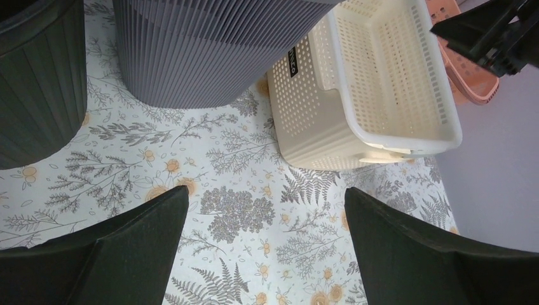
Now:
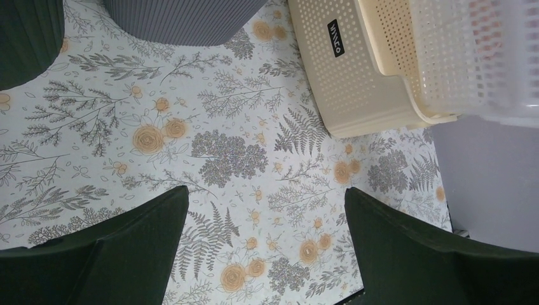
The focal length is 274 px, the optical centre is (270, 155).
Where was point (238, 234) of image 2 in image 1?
[247, 290]
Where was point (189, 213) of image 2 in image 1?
[199, 270]
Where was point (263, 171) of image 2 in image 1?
[270, 223]
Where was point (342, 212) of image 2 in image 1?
[352, 260]
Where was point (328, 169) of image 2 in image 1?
[336, 217]
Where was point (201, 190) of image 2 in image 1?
[210, 247]
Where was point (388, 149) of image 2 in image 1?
[395, 192]
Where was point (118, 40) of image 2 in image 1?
[133, 109]
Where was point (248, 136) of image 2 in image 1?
[255, 190]
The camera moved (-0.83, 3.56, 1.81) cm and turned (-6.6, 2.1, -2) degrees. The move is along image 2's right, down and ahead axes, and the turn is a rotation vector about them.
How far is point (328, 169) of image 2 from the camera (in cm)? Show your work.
In image 1: (336, 217)
Lens distortion: small
With the camera's turn undone = (336, 217) rotated by (6.6, -2.1, 2) degrees = (323, 186)
Shift in y = 186 - 169 = 17 px
Pixels from centre = 186 - 155 = 31 px
Depth = (focal length * move down - pixels from centre * move ahead) / shift = (274 * 3.56 - 31 * 1.81) / 17 = (975.44 - 56.11) / 17 = 919.33 / 17 = 54.1 cm
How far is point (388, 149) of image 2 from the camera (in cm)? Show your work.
In image 1: (395, 192)
Lens distortion: small
With the camera's turn undone = (395, 192) rotated by (6.6, -2.1, 2) degrees = (381, 164)
Shift in y = 164 - 149 = 15 px
Pixels from centre = 164 - 155 = 9 px
Depth = (focal length * move down - pixels from centre * move ahead) / shift = (274 * 3.56 - 9 * 1.81) / 15 = (975.44 - 16.29) / 15 = 959.15 / 15 = 63.9 cm
